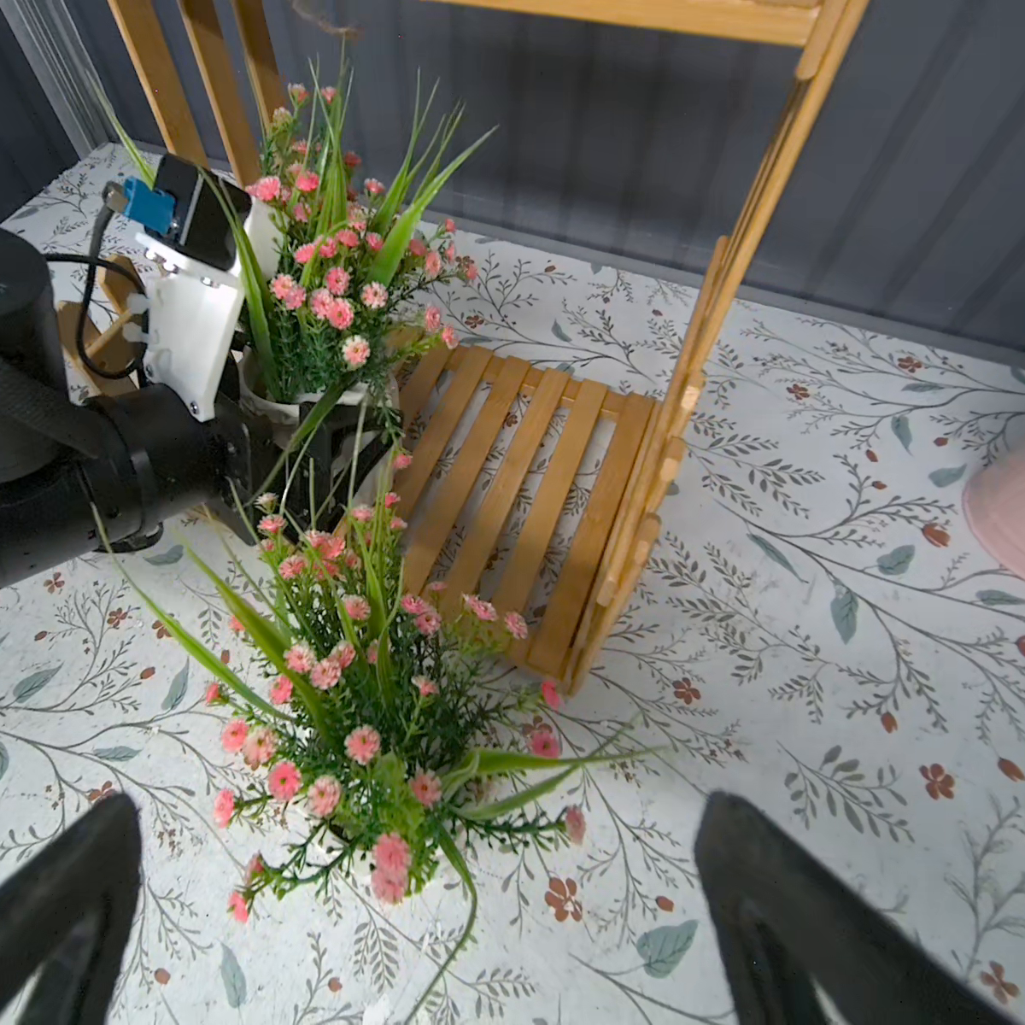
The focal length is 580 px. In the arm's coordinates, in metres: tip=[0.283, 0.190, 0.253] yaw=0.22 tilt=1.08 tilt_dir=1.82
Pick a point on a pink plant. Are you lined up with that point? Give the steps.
Pink plant: at (365, 738)
Spot straight below the gripper: (462, 904)
Offset right in the picture ≈ -0.027 m
Offset up in the picture ≈ 0.033 m
Picture right, in the arm's axes = (cos(yaw), sin(yaw)) = (cos(0.22), sin(0.22)) = (0.976, 0.218)
Picture up, in the arm's axes = (-sin(yaw), cos(yaw)) = (-0.218, 0.976)
Move = offset right * picture right + offset up * picture up = -0.027 * (0.976, 0.218) + 0.033 * (-0.218, 0.976) = (-0.034, 0.026) m
Target = tip + move = (0.283, 0.190) + (-0.034, 0.026) = (0.249, 0.216) m
Length of the move = sqrt((-0.034)^2 + 0.026^2) = 0.043 m
Lined up (within 0.02 m)? 0.043 >= 0.02, so no
